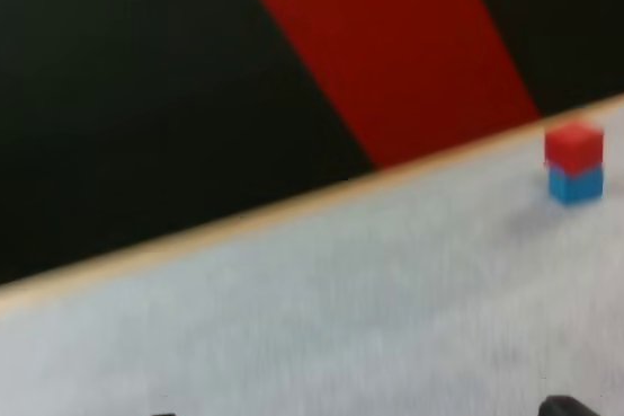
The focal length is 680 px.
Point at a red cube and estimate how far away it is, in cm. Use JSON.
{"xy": [573, 144], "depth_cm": 66.1}
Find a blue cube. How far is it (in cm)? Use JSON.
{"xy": [571, 189], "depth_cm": 69.0}
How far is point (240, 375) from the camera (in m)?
0.568
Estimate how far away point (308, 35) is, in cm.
104.5
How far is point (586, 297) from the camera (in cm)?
57.9
